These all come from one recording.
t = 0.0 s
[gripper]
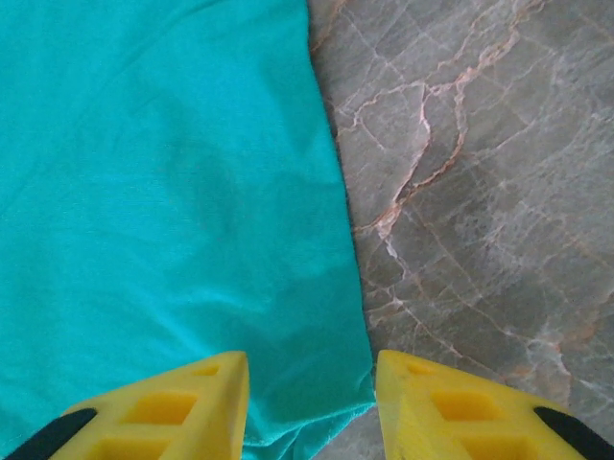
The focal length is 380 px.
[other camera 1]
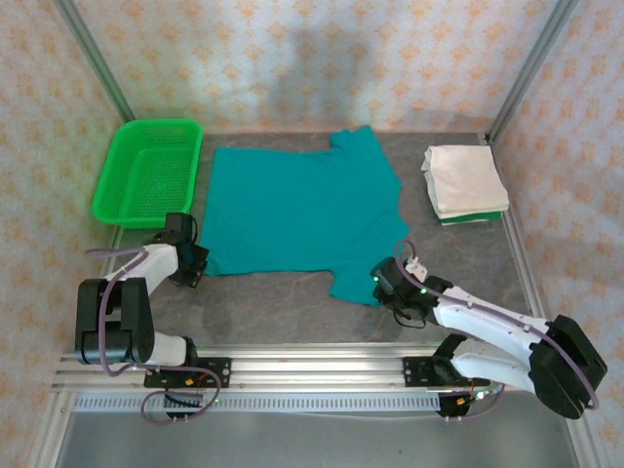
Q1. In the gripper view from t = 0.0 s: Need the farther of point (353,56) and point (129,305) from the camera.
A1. The more distant is point (129,305).

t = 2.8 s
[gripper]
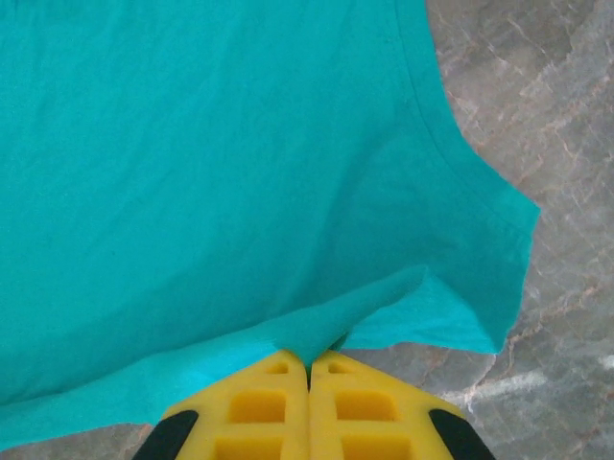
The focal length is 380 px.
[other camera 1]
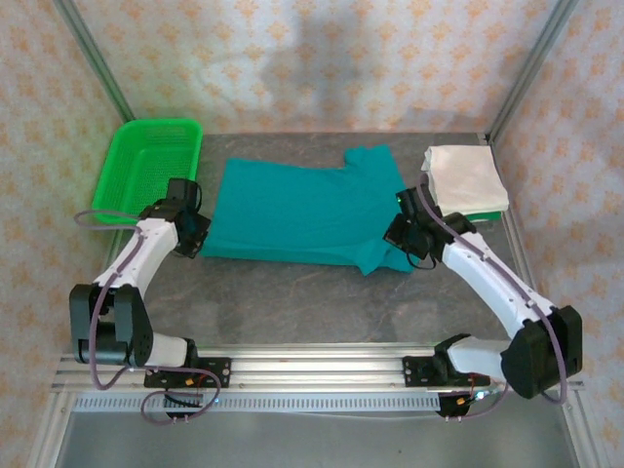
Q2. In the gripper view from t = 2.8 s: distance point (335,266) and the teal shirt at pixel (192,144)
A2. ~12.8 cm

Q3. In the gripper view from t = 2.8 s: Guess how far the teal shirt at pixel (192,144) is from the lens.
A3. Looks like 25.5 cm.

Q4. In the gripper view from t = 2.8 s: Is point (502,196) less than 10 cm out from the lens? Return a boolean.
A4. false

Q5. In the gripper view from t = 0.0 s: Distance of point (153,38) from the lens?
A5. The depth is 11.5 cm.

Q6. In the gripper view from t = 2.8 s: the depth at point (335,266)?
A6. Around 22.6 cm.

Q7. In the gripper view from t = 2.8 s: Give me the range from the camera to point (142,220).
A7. About 27.0 cm from the camera.

